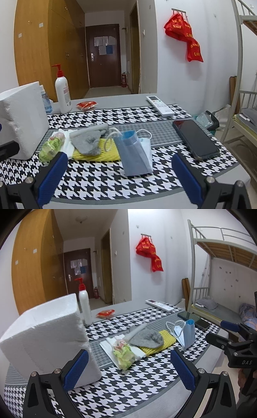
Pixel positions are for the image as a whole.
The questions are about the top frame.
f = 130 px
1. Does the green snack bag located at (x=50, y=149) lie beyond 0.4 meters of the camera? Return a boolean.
false
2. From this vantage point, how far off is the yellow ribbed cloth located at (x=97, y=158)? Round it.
The camera is 23 centimeters from the yellow ribbed cloth located at (x=97, y=158).
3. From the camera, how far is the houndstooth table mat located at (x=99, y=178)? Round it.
The camera is 19 centimeters from the houndstooth table mat located at (x=99, y=178).
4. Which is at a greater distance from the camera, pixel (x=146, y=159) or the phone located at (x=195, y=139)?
I think the phone located at (x=195, y=139).
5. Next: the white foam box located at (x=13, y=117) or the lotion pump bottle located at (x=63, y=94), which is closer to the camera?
Should be the white foam box.
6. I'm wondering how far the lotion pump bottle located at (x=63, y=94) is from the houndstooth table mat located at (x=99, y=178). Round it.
About 35 centimeters.
